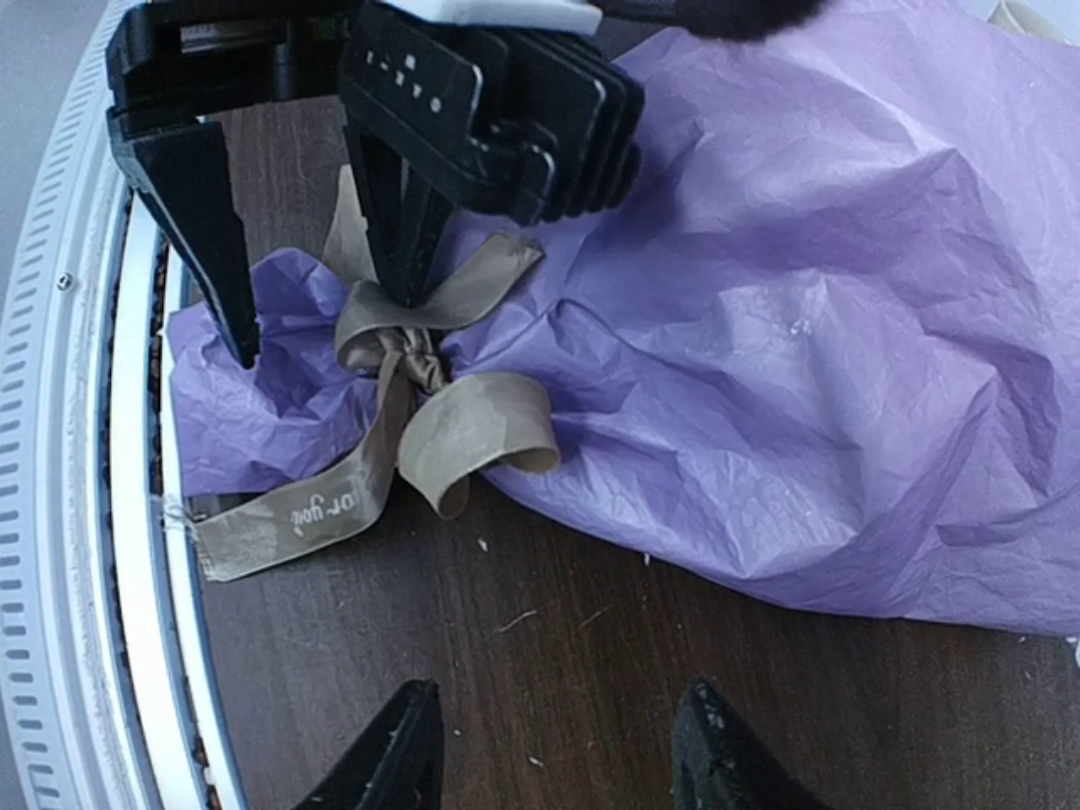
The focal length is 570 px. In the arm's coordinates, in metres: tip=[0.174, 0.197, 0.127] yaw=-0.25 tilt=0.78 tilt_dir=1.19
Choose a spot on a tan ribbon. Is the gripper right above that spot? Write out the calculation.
Tan ribbon: at (481, 421)
Where the gripper would land: (517, 655)
Error right in the image: about -0.013 m
Error up in the image: about 0.064 m
Image right, in the arm's axes = (cos(yaw), sin(yaw)) = (cos(-0.25), sin(-0.25)) = (0.969, -0.247)
Image up, in the arm's axes = (-sin(yaw), cos(yaw)) = (0.247, 0.969)
Move = error right * image right + error up * image up = -0.013 * (0.969, -0.247) + 0.064 * (0.247, 0.969) = (0.003, 0.065) m
New position = tip + move = (0.174, 0.197) + (0.003, 0.065) = (0.177, 0.262) m
Length of the move = sqrt(0.003^2 + 0.065^2) = 0.065 m
Lined up (within 0.02 m)? 0.065 >= 0.02, so no
